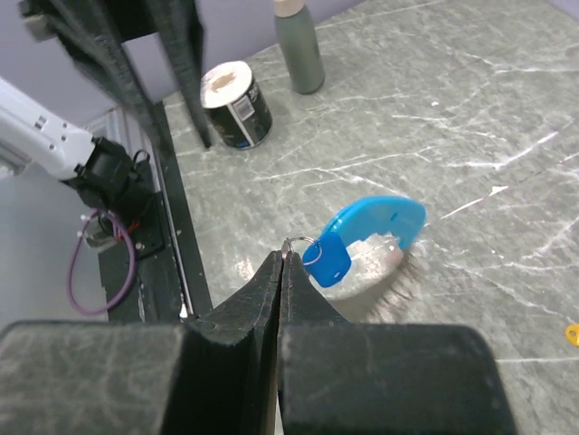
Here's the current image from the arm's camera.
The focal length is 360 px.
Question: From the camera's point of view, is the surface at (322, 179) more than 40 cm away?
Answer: Yes.

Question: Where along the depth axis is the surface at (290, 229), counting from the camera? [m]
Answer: About 0.522 m.

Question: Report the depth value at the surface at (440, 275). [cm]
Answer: About 43.9 cm.

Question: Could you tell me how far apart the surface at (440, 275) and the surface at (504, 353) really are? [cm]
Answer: About 10.6 cm.

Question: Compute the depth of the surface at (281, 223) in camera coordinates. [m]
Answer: About 0.530 m.

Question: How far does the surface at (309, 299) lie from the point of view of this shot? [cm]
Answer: About 9.4 cm.

